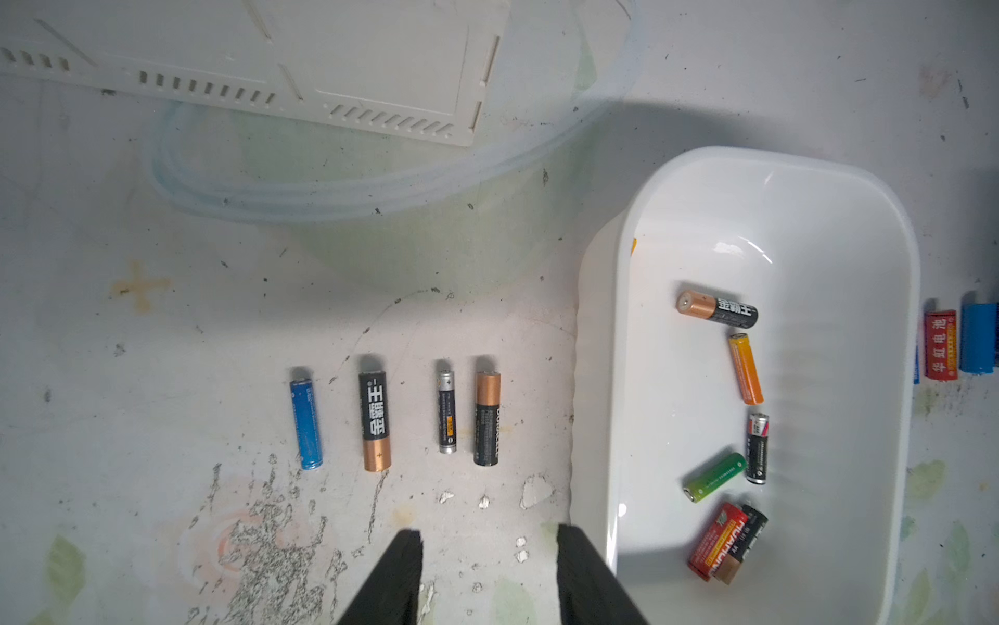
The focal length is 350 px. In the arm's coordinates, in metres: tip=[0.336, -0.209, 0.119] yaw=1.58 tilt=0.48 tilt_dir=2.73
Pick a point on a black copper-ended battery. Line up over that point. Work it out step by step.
Black copper-ended battery: at (487, 380)
Where the gripper would land: (452, 423)
Offset right in the picture ≈ 0.019 m
Offset up in the picture ≈ 0.022 m
Picture right, in the arm's axes = (cos(yaw), sin(yaw)) = (cos(1.58), sin(1.58)) = (-0.009, 1.000)
Picture up, in the arm's axes = (-sin(yaw), cos(yaw)) = (-1.000, -0.009)
Move = offset right × picture right + offset up × picture up = 0.019 × (-0.009, 1.000) + 0.022 × (-1.000, -0.009) = (-0.022, 0.019) m
New position = tip + move = (0.336, -0.209) + (-0.022, 0.019) = (0.314, -0.190) m
Length of the move = √((-0.022)² + 0.019²) = 0.029 m
Lined up to begin with (within 0.02 m)? 0.029 ≥ 0.02, so no
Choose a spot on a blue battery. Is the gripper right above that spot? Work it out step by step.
Blue battery: at (303, 402)
Where the gripper would land: (452, 423)
Offset right in the picture ≈ -0.076 m
Offset up in the picture ≈ 0.014 m
Picture right, in the arm's axes = (cos(yaw), sin(yaw)) = (cos(1.58), sin(1.58)) = (-0.009, 1.000)
Picture up, in the arm's axes = (-sin(yaw), cos(yaw)) = (-1.000, -0.009)
Move = offset right × picture right + offset up × picture up = -0.076 × (-0.009, 1.000) + 0.014 × (-1.000, -0.009) = (-0.013, -0.076) m
New position = tip + move = (0.336, -0.209) + (-0.013, -0.076) = (0.323, -0.285) m
Length of the move = √((-0.013)² + (-0.076)²) = 0.077 m
Lined up (within 0.02 m)? 0.077 ≥ 0.02, so no
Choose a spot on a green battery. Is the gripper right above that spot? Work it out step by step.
Green battery: at (730, 467)
Where the gripper would land: (452, 423)
Offset right in the picture ≈ 0.177 m
Offset up in the picture ≈ -0.035 m
Picture right, in the arm's axes = (cos(yaw), sin(yaw)) = (cos(1.58), sin(1.58)) = (-0.009, 1.000)
Picture up, in the arm's axes = (-sin(yaw), cos(yaw)) = (-1.000, -0.009)
Move = offset right × picture right + offset up × picture up = 0.177 × (-0.009, 1.000) + (-0.035) × (-1.000, -0.009) = (0.033, 0.177) m
New position = tip + move = (0.336, -0.209) + (0.033, 0.177) = (0.369, -0.032) m
Length of the move = √(0.033² + 0.177²) = 0.180 m
Lined up (within 0.02 m)? 0.180 ≥ 0.02, so no
